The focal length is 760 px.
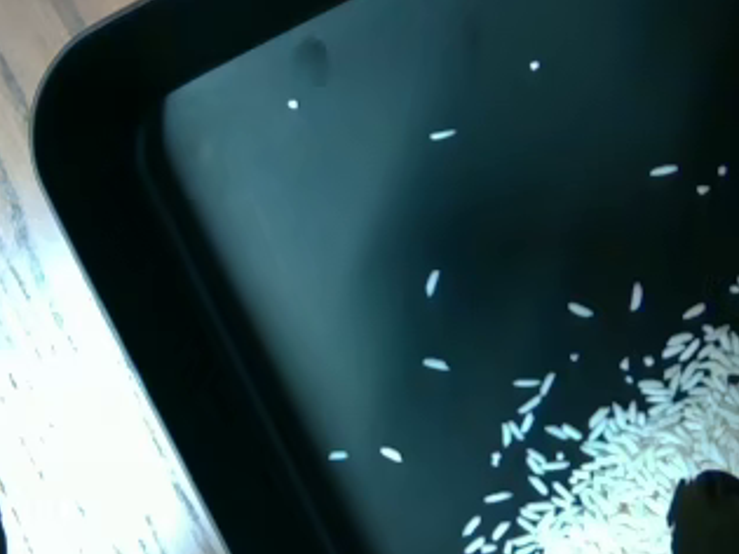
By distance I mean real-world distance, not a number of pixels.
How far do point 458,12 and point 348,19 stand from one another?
1.07 inches

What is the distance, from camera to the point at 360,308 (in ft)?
0.644

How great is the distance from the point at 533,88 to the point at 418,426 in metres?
0.090

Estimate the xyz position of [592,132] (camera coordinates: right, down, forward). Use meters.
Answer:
(0.054, -0.036, 0.189)

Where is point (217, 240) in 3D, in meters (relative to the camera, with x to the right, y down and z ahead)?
(-0.040, -0.009, 0.195)

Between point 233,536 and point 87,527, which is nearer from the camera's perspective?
point 233,536

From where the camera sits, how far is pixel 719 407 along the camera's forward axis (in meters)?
0.197

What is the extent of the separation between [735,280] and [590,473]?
0.060 metres

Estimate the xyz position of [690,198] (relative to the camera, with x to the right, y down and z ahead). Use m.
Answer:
(0.079, -0.019, 0.190)

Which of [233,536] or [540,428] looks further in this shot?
[540,428]

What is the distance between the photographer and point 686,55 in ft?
0.610

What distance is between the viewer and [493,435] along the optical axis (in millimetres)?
200

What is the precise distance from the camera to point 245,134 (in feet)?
0.626

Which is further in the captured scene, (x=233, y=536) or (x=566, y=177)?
(x=566, y=177)

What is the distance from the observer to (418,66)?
18.8cm

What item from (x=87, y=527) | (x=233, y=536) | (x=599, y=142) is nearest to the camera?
(x=233, y=536)

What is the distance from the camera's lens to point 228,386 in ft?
0.641

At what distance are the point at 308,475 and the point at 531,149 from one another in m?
0.102

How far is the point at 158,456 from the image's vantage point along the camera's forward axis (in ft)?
0.676

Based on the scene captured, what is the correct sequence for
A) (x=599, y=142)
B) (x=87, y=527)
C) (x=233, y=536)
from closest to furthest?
(x=233, y=536)
(x=599, y=142)
(x=87, y=527)

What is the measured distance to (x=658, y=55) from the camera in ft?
0.610

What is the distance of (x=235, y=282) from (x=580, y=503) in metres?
0.106

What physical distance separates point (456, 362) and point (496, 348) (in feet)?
0.035
